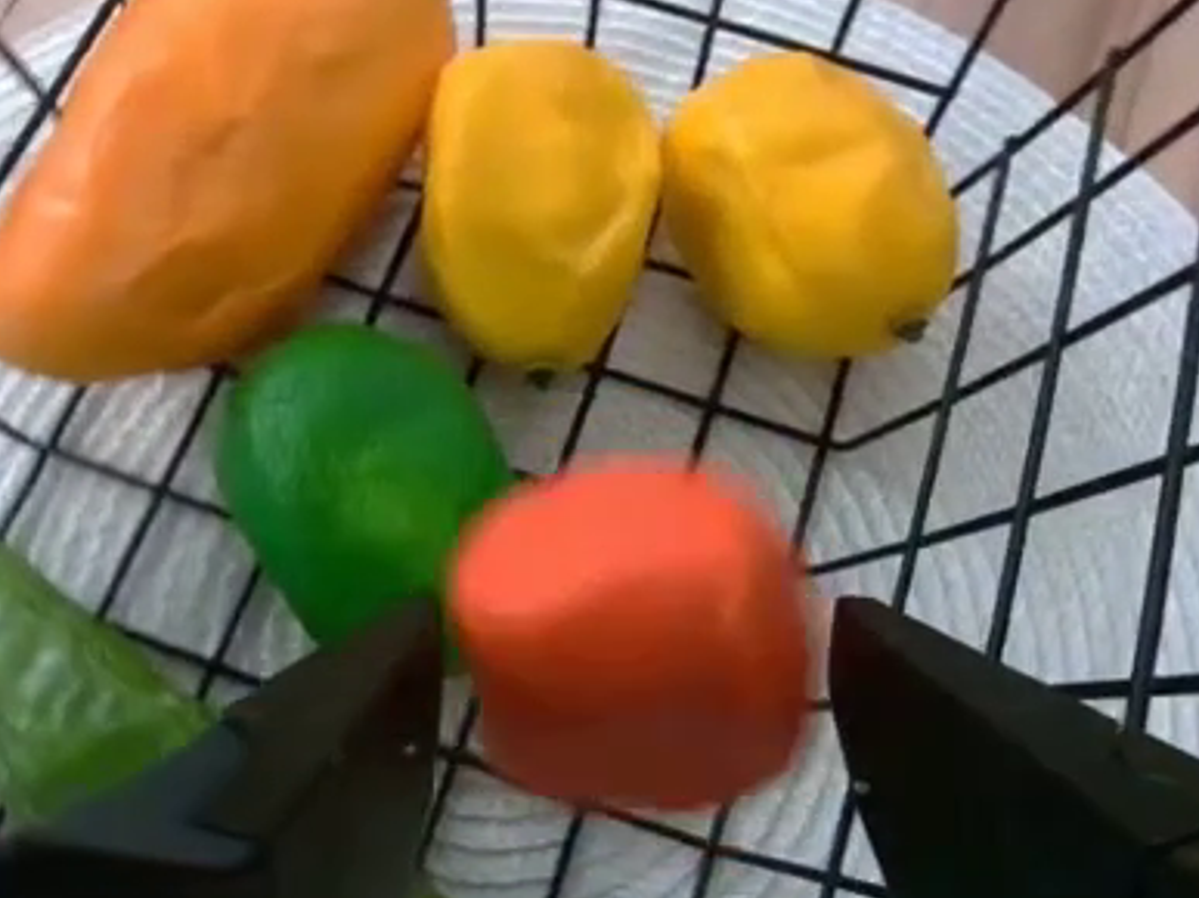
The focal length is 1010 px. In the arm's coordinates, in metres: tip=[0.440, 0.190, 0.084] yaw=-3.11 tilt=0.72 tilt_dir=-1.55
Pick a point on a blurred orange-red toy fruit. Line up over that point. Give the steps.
Blurred orange-red toy fruit: pixel (630, 633)
Going straight down, the gripper lands at: (656, 644)
Offset right in the image ≈ -0.004 m
Offset up in the image ≈ -0.002 m
Image right, in the arm's axes = (cos(yaw), sin(yaw)) = (cos(-3.11), sin(-3.11)) = (-1.000, -0.032)
Image up, in the arm's axes = (-sin(yaw), cos(yaw)) = (0.032, -1.000)
Move = offset right × image right + offset up × image up = -0.004 × (-1.000, -0.032) + (-0.002) × (0.032, -1.000) = (0.004, 0.002) m
New position = tip + move = (0.440, 0.190) + (0.004, 0.002) = (0.444, 0.192) m
Length of the move = √(0.004² + 0.002²) = 0.004 m
Lined up already (within 0.02 m)? 0.004 < 0.02, so yes
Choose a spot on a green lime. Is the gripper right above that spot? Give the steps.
Green lime: pixel (354, 469)
Going straight down, the gripper lands at: (656, 644)
Offset right in the image ≈ -0.045 m
Offset up in the image ≈ 0.038 m
Image right, in the arm's axes = (cos(yaw), sin(yaw)) = (cos(-3.11), sin(-3.11)) = (-1.000, -0.032)
Image up, in the arm's axes = (-sin(yaw), cos(yaw)) = (0.032, -1.000)
Move = offset right × image right + offset up × image up = -0.045 × (-1.000, -0.032) + 0.038 × (0.032, -1.000) = (0.046, -0.037) m
New position = tip + move = (0.440, 0.190) + (0.046, -0.037) = (0.486, 0.153) m
Length of the move = √(0.046² + (-0.037)²) = 0.059 m
Lined up (within 0.02 m)? 0.059 ≥ 0.02, so no
